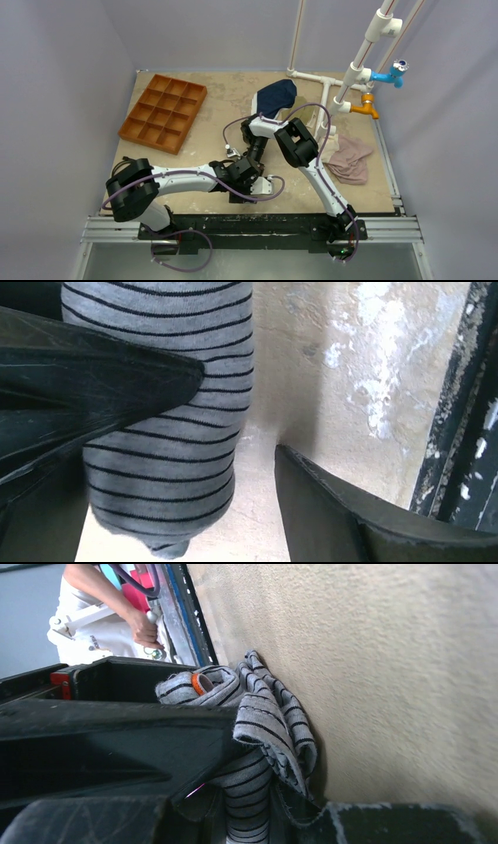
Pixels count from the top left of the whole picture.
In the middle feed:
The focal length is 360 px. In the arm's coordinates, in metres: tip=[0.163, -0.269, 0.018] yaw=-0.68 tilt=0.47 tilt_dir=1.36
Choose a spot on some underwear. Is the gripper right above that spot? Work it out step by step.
Underwear: at (169, 347)
Where the gripper would land: (183, 450)
Gap right in the picture ≈ 0.002 m
Gap up in the picture ≈ 0.052 m
Picture right, in the arm's axes = (cos(yaw), sin(yaw)) = (cos(-0.68), sin(-0.68)) = (0.778, -0.629)
Picture up, in the arm's axes = (-sin(yaw), cos(yaw)) = (0.629, 0.778)
Move = gap right × picture right + gap up × picture up = 0.002 × (0.778, -0.629) + 0.052 × (0.629, 0.778) = (0.034, 0.039) m
Goal = tip + move = (0.163, -0.269) + (0.034, 0.039) = (0.197, -0.230) m
Distance to move = √(0.034² + 0.039²) = 0.052 m
Lined up (within 0.02 m)? 0.052 ≥ 0.02, so no
